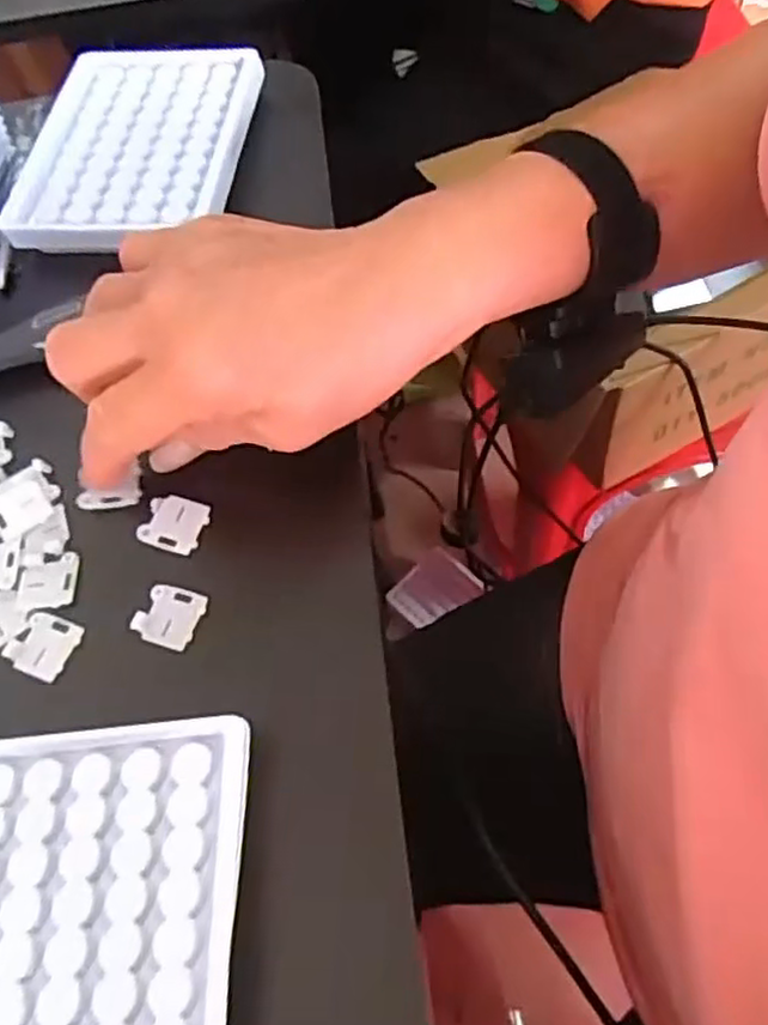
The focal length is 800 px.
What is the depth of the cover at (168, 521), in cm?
29.8
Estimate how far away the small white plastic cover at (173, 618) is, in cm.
27.9
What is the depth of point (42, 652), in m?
0.28
